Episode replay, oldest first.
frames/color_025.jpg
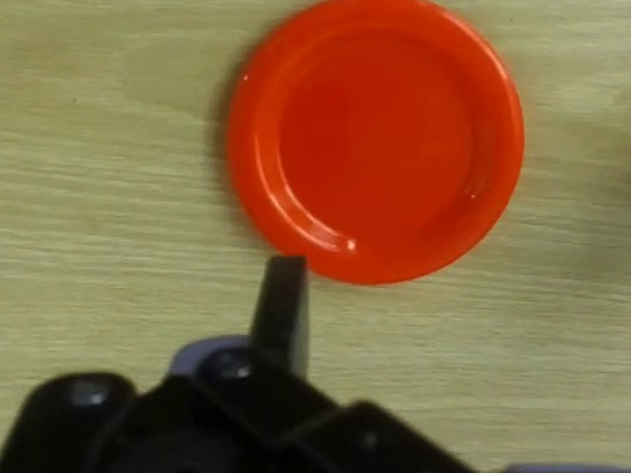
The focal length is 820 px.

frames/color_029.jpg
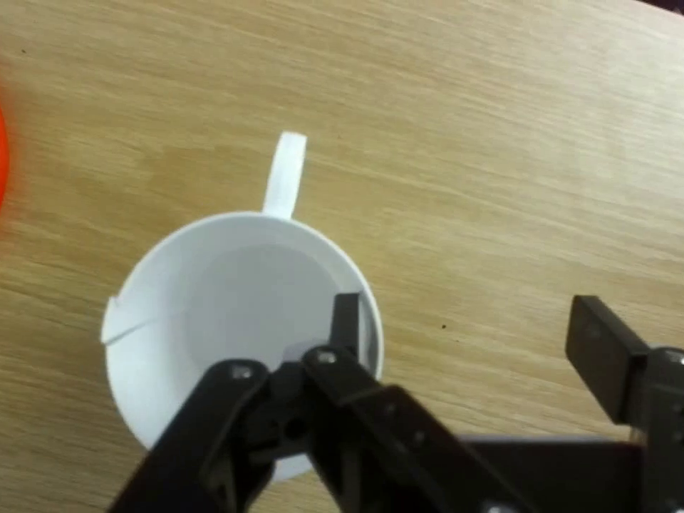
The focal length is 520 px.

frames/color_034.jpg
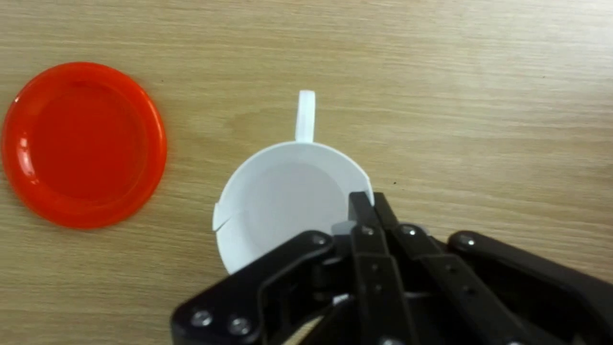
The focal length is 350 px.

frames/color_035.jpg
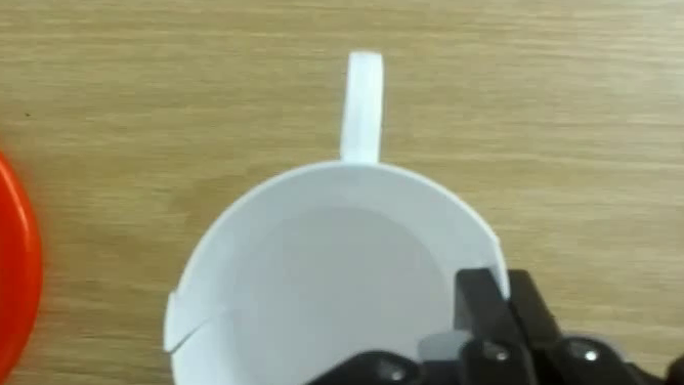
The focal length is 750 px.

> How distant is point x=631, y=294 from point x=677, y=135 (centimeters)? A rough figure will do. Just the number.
6
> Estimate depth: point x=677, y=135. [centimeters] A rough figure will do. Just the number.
28
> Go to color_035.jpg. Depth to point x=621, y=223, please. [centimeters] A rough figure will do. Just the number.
28
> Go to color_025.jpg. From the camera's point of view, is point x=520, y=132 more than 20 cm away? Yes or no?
yes
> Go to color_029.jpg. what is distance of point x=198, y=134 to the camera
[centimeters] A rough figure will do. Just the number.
23
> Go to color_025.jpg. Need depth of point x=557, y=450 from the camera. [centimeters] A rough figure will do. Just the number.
44
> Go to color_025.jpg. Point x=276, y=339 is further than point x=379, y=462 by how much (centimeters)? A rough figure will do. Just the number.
4
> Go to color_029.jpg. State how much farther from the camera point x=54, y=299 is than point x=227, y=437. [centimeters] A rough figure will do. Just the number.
13
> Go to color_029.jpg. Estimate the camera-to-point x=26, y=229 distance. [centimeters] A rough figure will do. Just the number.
23
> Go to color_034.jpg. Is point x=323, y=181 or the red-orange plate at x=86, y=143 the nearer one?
point x=323, y=181
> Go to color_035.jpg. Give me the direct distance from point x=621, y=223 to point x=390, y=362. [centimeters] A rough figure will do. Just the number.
19
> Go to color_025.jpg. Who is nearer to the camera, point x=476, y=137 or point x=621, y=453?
point x=476, y=137
